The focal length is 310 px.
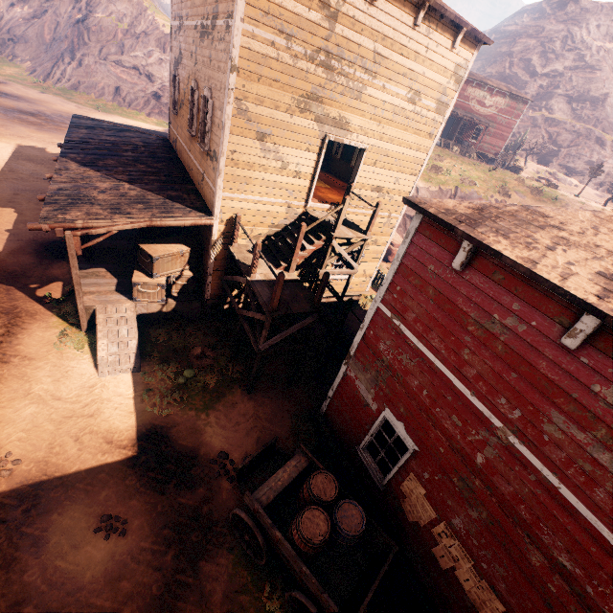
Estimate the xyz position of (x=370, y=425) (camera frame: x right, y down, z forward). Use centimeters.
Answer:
(145, 272, 700)

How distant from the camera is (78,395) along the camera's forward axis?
8.34 m

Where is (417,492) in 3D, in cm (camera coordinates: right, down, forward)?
(214, 361, 594)

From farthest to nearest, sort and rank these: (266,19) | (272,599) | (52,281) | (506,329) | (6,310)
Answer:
(52,281), (6,310), (266,19), (272,599), (506,329)

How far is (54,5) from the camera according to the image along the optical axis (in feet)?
152

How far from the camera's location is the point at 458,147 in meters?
36.4

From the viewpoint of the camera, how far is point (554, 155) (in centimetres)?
4616

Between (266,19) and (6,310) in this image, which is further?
(6,310)

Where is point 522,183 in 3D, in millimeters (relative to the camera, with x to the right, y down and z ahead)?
(21020, -11978, 29828)

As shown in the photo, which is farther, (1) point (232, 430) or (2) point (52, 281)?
(2) point (52, 281)

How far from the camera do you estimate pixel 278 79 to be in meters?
8.22

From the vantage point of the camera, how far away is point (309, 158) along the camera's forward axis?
996cm

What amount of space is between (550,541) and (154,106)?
52072 mm

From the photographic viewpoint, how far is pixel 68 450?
23.7 ft

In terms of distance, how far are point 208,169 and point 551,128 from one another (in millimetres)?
60151

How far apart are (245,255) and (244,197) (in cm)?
181

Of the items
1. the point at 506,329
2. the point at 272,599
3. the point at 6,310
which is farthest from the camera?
the point at 6,310

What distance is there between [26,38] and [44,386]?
6414 cm

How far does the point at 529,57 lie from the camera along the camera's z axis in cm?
5719

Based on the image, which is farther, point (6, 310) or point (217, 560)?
point (6, 310)

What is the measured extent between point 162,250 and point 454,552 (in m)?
10.7

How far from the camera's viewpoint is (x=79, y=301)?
9.32 meters

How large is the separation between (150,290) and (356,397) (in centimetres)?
758
